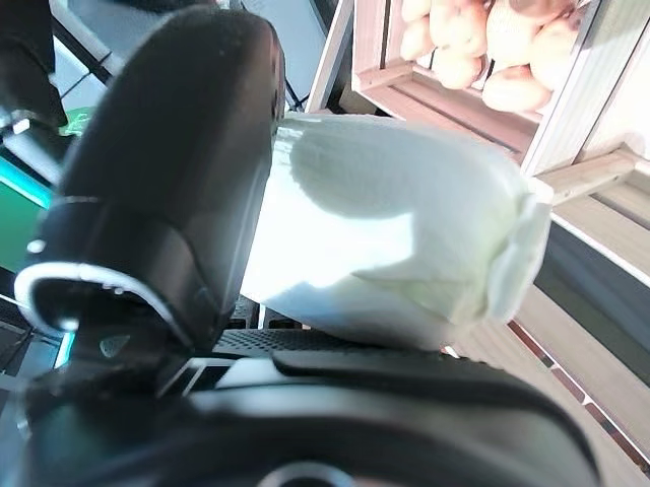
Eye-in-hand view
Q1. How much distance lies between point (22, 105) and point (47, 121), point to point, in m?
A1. ~0.011m

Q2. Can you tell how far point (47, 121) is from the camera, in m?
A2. ~0.143m

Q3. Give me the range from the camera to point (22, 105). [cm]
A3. ~13.7cm

